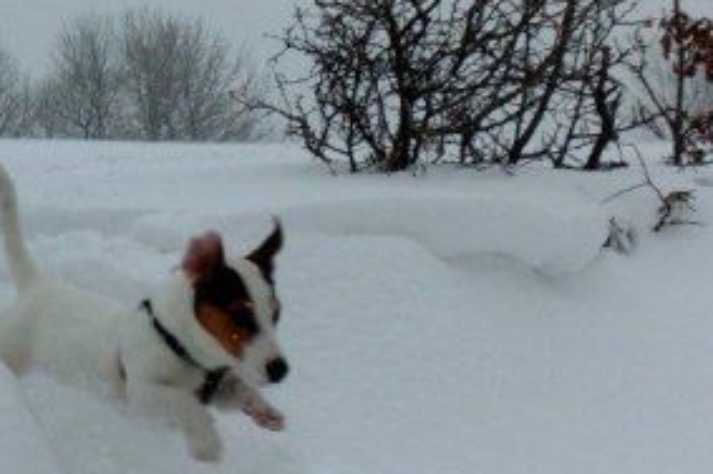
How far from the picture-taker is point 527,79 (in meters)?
7.87

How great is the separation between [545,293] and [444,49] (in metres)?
2.13

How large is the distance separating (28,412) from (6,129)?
36492 millimetres

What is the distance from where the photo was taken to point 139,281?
5.58m

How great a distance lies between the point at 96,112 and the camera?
38171 mm

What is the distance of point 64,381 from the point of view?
470cm

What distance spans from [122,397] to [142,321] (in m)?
0.36

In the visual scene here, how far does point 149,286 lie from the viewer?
5560 millimetres

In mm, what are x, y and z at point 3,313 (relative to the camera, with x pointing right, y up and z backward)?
(-1350, -294, -4896)

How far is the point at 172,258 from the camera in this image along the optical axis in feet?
19.1

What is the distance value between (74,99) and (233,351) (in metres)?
35.7

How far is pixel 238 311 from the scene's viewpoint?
4.07 meters

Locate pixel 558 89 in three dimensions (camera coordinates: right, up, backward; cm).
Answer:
(118, 87, -800)

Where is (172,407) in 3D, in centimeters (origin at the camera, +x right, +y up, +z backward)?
(-61, -57, -429)

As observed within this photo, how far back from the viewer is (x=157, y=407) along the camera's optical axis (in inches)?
170

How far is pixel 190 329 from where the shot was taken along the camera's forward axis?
4.22 metres
